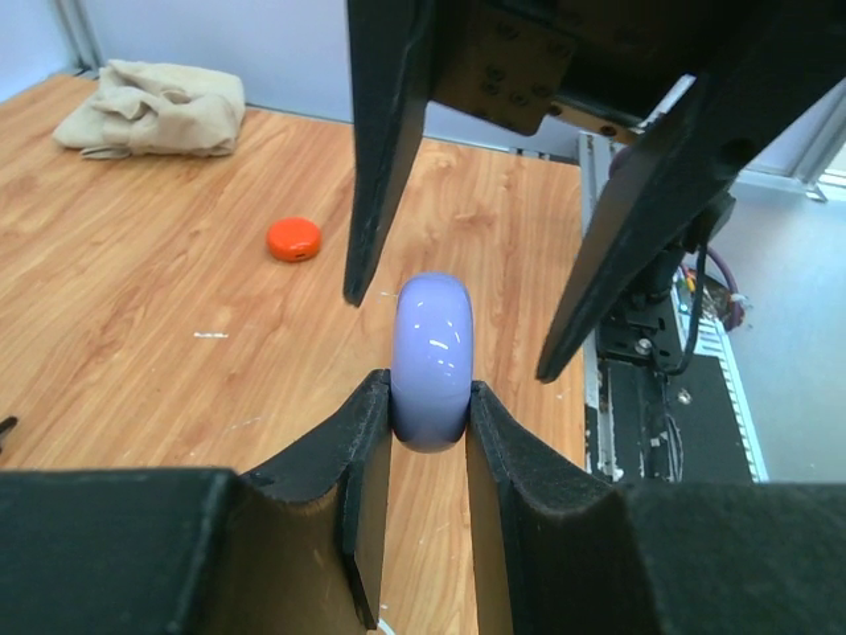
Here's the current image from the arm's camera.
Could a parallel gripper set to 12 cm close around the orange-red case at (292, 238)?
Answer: Yep
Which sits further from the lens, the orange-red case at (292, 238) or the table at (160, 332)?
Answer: The orange-red case
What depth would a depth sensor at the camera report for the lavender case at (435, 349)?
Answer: Roughly 12.6 cm
